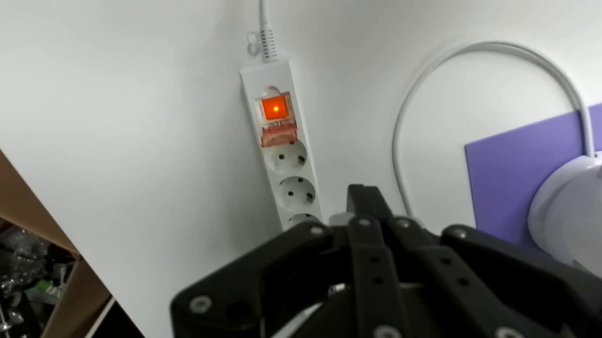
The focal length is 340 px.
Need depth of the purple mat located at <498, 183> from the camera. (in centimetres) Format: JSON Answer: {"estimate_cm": 38.3}
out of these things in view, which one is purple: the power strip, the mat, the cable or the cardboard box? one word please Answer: mat
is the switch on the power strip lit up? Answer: yes, it's glowing orange
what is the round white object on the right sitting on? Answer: a purple mat
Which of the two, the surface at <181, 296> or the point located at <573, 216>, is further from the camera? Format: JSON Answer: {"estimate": "point located at <573, 216>"}
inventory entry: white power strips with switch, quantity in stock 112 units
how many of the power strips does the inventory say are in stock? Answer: 112 units
